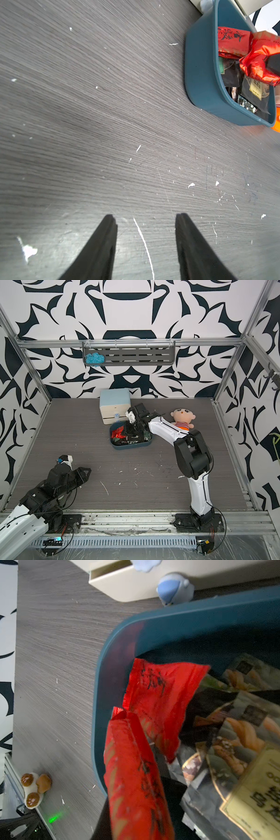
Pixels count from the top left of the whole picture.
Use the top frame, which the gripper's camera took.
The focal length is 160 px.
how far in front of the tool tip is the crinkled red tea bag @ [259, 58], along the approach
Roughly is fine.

17 centimetres

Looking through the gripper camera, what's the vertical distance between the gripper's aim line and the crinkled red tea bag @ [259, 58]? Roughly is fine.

up by 8 centimetres

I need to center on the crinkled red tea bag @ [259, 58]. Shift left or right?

right

